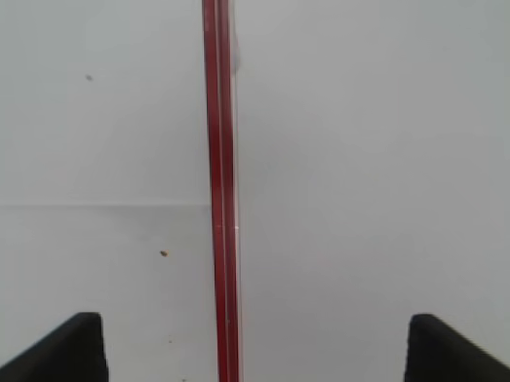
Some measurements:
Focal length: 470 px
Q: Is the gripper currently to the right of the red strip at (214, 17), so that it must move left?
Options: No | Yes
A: Yes
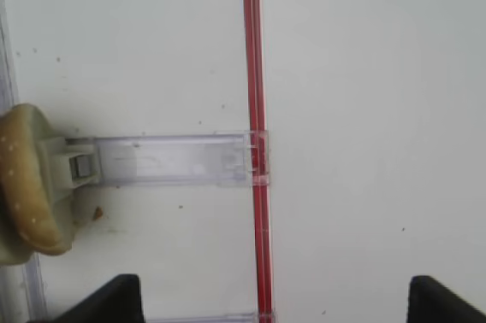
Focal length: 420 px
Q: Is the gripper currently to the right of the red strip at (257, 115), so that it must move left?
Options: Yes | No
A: Yes
